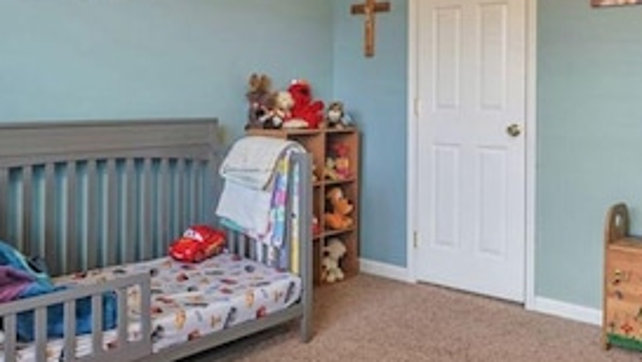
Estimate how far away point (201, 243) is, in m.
3.164
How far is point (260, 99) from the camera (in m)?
3.758
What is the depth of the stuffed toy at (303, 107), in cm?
386.5
